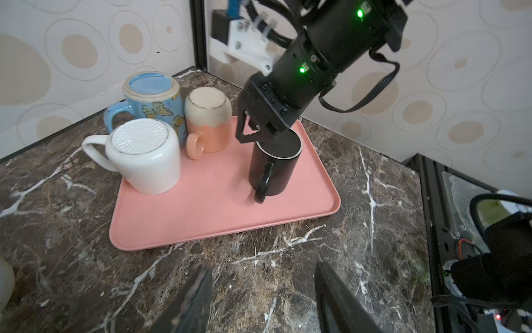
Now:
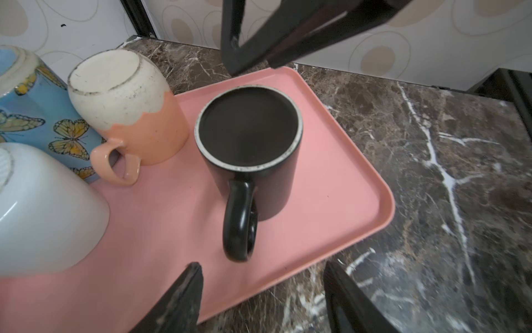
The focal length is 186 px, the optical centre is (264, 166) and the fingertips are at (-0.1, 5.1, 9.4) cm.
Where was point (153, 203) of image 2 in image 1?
[206, 172]
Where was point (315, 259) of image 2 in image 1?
[294, 219]
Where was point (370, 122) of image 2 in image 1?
[338, 162]
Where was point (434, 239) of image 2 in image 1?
[358, 228]
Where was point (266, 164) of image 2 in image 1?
[283, 158]
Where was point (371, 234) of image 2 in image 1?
[325, 215]
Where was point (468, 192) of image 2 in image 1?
[381, 211]
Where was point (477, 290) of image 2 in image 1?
[372, 254]
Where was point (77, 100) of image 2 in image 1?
[193, 108]
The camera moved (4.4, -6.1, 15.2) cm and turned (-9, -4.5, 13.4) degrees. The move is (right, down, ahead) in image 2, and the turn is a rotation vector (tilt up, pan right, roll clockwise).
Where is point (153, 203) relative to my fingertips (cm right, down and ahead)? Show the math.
Match in image 1: (206, 172)
Lens distortion: small
Without the rotation = (206, 172) rotated by (9, 4.5, -13.4) degrees = (221, 155)
Shift in x = 221 - 153 = 68 px
Pixels from centre = 221 - 264 = -43 px
Depth = (focal length * move right - pixels from centre * move ahead) / shift = (186 * 4.4 - (-43) * 15.2) / 68 = (818.4 - (-653.6)) / 68 = 1472 / 68 = 21.6 cm
Right of the camera ~ -12.9 cm
Down from the camera ~ 4.0 cm
From the fingertips = (right, down, depth) - fingertips = (-12.9, 4.0, 21.6) - (-0.1, 5.1, 9.4) = (-12.8, -1.1, 12.2) cm
Between the fingers? no
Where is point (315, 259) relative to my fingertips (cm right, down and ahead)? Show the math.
Match in image 1: (294, 219)
Lens distortion: small
Without the rotation = (294, 219) rotated by (9, 4.5, -13.4) degrees = (316, 180)
Shift in y = 180 - 259 = -79 px
Pixels from centre = 180 - 166 = 14 px
Depth = (focal length * move down - pixels from centre * move ahead) / shift = (186 * (-6.1) - 14 * 15.2) / (-79) = (-1134.6 - 212.8) / (-79) = -1347.4 / (-79) = 17.1 cm
Right of the camera ~ 4.7 cm
Down from the camera ~ 8.0 cm
From the fingertips = (right, down, depth) - fingertips = (4.7, 8.0, 17.1) - (-0.1, 5.1, 9.4) = (4.8, 2.9, 7.7) cm
Between the fingers? no
